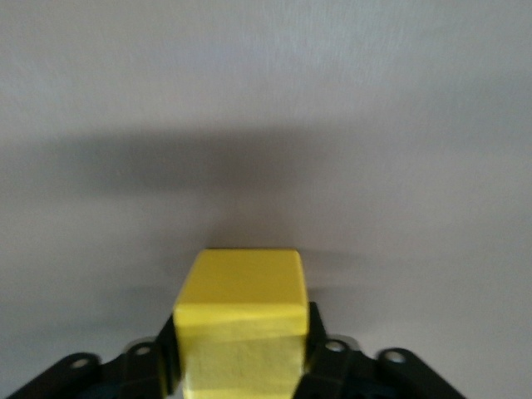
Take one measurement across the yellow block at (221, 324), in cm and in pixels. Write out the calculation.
Real span ≈ 4.9 cm
Endpoints: (174, 324), (307, 324)
Span in the image = 307 - 174 = 133 px
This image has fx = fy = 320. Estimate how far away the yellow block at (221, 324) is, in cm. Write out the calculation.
Depth = focal length · real span / span in the image = 320 · 4.9 / 133 = 11.8 cm
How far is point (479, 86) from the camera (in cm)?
14.3
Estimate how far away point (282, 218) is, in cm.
16.2
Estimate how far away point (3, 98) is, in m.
0.146
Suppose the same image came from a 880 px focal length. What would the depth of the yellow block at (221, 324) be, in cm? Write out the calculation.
Depth = focal length · real span / span in the image = 880 · 4.9 / 133 = 32.4 cm
